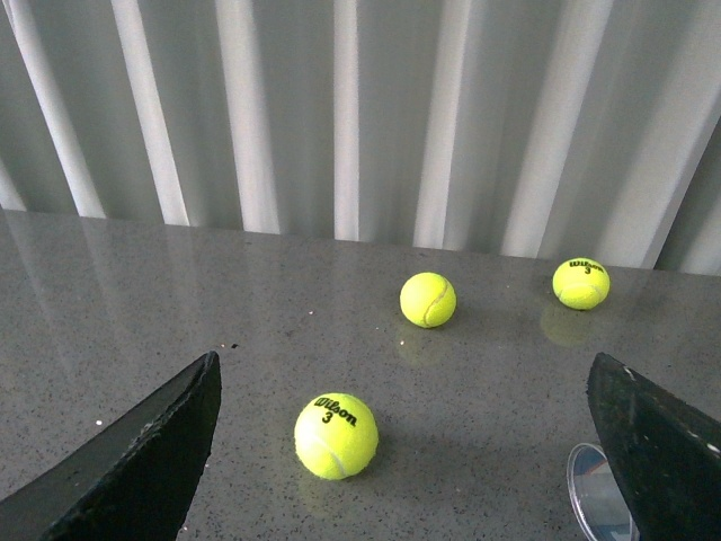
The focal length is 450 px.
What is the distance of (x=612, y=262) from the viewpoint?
691 millimetres

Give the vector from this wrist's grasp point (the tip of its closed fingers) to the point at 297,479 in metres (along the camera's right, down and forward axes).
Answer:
(-0.059, 0.142, 0.259)

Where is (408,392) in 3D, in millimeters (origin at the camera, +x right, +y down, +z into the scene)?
(48, 115, 447)

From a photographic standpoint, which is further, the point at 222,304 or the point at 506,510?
the point at 222,304

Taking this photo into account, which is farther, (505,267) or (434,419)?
(505,267)

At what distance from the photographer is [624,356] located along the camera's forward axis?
52.4cm

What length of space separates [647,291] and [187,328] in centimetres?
63.5

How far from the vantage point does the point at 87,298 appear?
1.828 ft

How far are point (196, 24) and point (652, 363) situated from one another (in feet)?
2.325

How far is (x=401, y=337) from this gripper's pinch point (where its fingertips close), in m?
0.425

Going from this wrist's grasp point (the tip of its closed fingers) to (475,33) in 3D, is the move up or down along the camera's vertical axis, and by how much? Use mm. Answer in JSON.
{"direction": "up", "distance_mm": 323}

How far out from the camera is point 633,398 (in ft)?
0.274

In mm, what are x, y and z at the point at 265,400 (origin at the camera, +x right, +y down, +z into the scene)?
(-90, 118, 427)

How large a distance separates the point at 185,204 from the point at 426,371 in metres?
0.471

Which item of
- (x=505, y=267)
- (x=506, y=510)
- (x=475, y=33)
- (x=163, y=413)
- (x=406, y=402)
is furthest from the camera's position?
(x=505, y=267)

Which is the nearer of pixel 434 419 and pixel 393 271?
pixel 434 419

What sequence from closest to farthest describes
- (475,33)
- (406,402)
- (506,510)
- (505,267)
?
(506,510) → (406,402) → (475,33) → (505,267)

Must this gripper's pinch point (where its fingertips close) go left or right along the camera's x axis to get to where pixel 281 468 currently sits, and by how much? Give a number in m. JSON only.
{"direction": "left", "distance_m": 0.074}

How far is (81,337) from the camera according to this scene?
0.493m

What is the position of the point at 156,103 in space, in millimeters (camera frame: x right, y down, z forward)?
(-288, -245, 630)

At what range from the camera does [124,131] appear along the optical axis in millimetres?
676

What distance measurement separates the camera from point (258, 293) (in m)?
0.586

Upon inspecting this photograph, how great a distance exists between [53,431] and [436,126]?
0.557 metres

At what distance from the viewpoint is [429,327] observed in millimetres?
526

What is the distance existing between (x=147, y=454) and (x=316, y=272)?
57.4cm

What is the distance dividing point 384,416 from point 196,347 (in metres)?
0.220

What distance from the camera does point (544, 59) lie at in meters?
0.570
